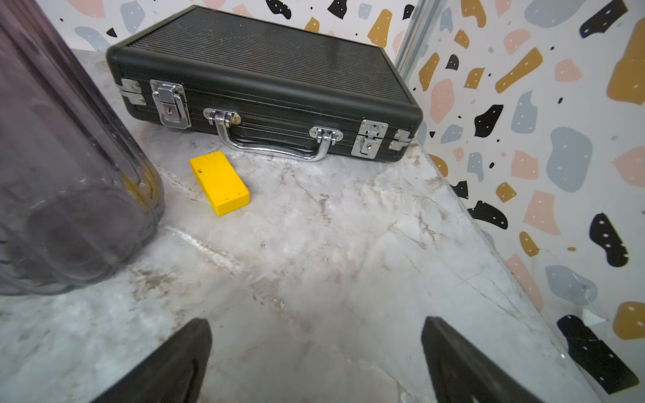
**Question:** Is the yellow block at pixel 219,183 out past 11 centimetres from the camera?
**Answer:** Yes

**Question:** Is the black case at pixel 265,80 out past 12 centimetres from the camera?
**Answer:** Yes

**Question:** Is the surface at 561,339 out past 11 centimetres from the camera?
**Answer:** Yes

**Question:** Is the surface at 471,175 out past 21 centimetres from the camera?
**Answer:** Yes

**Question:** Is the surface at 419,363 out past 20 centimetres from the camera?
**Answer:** No

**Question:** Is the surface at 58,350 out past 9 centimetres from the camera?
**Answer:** Yes

